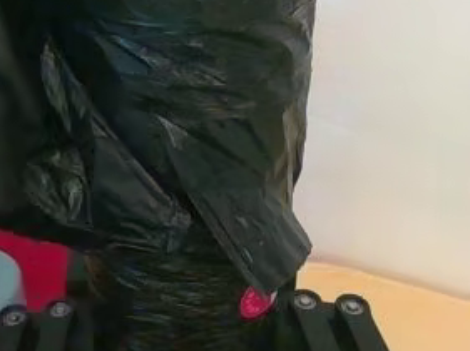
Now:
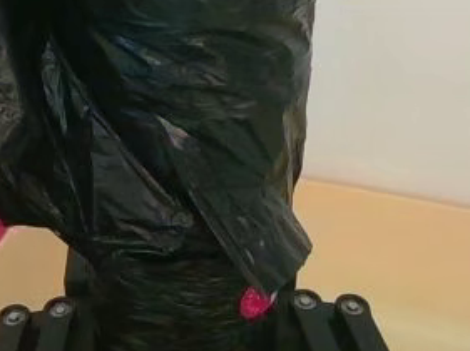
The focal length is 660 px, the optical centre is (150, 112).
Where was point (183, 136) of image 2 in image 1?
moved
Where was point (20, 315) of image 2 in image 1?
on the gripper
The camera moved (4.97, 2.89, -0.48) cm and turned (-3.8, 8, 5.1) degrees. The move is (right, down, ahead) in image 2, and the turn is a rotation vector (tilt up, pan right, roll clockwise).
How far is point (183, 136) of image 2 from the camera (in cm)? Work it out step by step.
Same point in image 1: it moved, so can't triangulate
Estimated depth: about 10.4 cm
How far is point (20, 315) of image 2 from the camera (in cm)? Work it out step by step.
Same point in image 1: it moves with the camera, so can't triangulate
Estimated depth: about 14.8 cm
